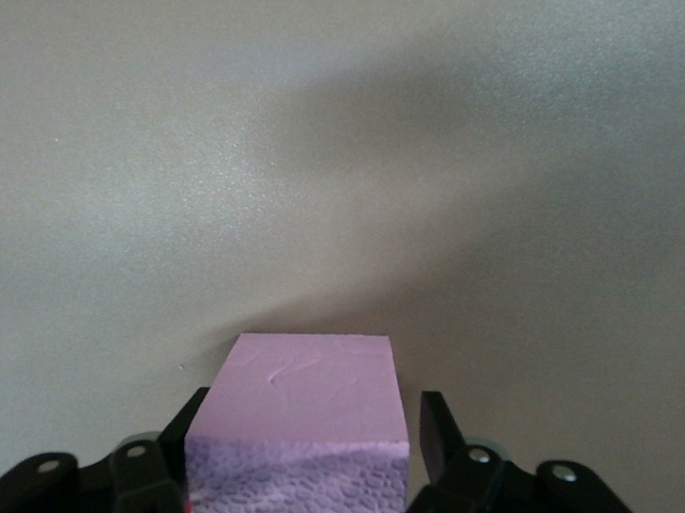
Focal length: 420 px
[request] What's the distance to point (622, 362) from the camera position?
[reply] 16.8 cm.
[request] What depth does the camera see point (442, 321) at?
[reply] 16.5 cm.
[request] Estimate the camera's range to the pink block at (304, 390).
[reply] 13.1 cm.
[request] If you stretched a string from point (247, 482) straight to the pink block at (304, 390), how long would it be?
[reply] 3.0 cm.
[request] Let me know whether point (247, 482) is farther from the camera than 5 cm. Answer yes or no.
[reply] Yes.
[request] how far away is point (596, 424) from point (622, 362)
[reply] 3.0 cm.
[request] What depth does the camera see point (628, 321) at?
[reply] 16.3 cm.
